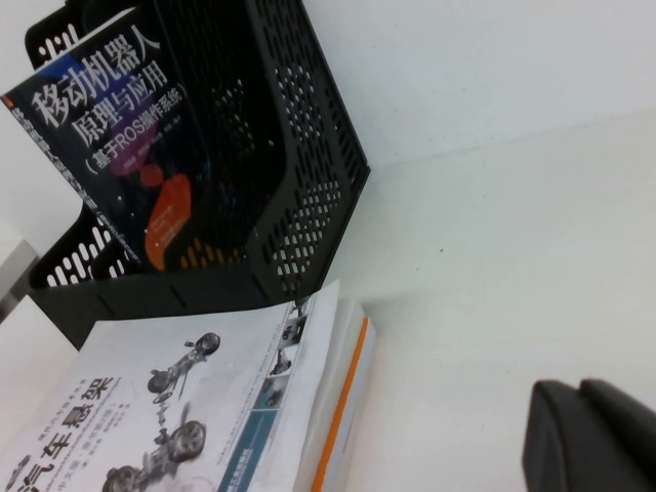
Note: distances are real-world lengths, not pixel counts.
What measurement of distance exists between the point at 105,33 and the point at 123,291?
0.22 metres

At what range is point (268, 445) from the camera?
38.1 cm

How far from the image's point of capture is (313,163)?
0.58 m

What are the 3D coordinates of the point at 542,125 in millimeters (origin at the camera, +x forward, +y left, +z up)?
(608, -211, 131)

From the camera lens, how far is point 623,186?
50.7 centimetres

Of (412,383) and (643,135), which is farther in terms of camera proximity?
(643,135)

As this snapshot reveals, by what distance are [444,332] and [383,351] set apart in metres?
0.05

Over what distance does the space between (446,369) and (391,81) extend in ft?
1.04

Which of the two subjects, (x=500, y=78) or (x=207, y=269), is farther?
(x=500, y=78)

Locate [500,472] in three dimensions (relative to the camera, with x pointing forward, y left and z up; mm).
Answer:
(359, -100, -122)

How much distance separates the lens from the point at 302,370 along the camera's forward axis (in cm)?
41.1

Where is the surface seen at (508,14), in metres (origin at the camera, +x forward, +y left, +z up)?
(0.547, -0.160, 0.214)

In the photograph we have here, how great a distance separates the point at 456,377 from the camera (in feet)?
1.38

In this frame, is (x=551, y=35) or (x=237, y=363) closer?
(x=237, y=363)

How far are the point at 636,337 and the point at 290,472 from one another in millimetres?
229

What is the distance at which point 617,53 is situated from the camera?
0.54 m

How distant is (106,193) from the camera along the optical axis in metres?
0.52

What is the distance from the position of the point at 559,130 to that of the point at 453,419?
1.114 ft

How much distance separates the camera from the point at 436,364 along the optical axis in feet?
1.44

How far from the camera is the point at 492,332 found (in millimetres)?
441

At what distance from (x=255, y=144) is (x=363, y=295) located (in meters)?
0.22
